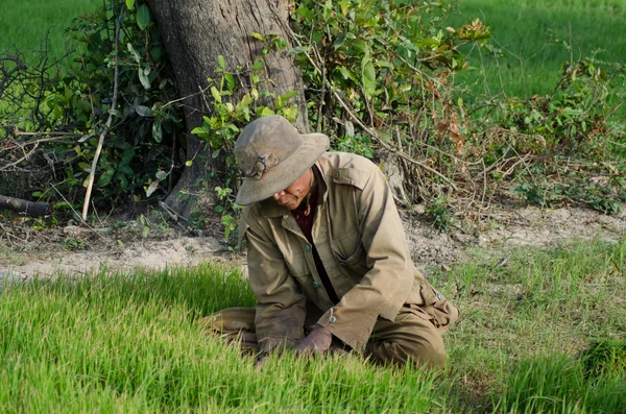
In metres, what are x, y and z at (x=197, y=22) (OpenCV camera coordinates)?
(-0.68, -1.10, 9.92)

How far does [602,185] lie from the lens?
11.4 meters

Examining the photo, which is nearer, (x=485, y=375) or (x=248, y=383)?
(x=248, y=383)

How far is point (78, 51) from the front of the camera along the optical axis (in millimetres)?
11797

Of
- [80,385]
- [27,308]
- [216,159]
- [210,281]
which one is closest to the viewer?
[80,385]

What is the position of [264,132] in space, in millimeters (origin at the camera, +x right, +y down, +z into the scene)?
(-185, -283, 6387)

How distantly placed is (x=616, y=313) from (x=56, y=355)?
3.31 m

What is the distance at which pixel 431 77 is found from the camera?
10.9 m

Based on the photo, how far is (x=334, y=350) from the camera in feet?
21.9

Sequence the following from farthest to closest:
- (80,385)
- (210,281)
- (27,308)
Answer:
(210,281)
(27,308)
(80,385)

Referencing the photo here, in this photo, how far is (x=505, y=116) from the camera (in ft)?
39.4

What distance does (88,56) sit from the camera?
10953 mm

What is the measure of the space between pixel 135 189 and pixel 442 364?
4.45 m

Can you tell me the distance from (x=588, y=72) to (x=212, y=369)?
22.5 ft

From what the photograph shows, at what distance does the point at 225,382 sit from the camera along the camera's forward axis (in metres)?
5.91

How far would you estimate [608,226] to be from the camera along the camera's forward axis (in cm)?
1054

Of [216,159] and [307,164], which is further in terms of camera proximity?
[216,159]

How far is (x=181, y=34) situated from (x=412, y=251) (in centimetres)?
191

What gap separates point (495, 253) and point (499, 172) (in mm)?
1874

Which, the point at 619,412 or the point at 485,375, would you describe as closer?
the point at 619,412

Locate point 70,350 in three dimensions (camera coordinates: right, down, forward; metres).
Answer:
(-0.88, 0.52, 6.08)

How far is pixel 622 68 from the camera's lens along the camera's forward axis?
12.3 metres

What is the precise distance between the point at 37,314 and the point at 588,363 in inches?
92.4
